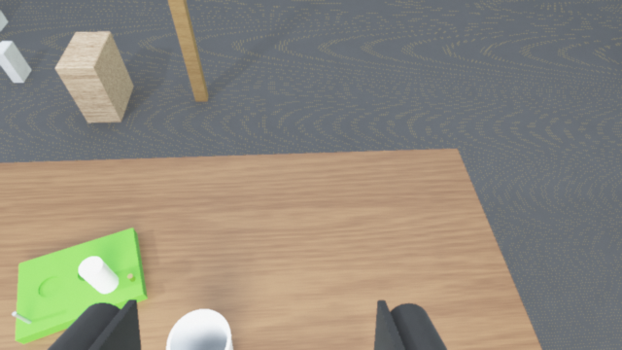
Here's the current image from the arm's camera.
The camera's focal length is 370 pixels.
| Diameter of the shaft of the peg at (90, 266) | 2.8 cm |
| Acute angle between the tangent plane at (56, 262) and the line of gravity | 90 deg |
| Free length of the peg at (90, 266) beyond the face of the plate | 5.5 cm |
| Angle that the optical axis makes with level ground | 52 deg |
